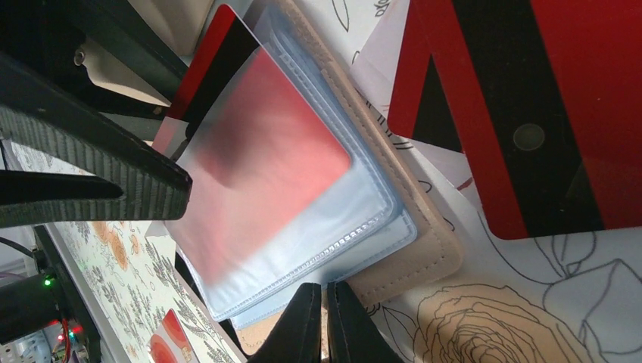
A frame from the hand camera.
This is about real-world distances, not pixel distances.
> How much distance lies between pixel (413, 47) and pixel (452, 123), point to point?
Approx. 1.8 cm.
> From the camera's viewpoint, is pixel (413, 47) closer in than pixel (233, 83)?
Yes.
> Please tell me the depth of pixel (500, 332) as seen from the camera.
Approx. 7.1 cm.
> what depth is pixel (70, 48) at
Approx. 10.2 cm.
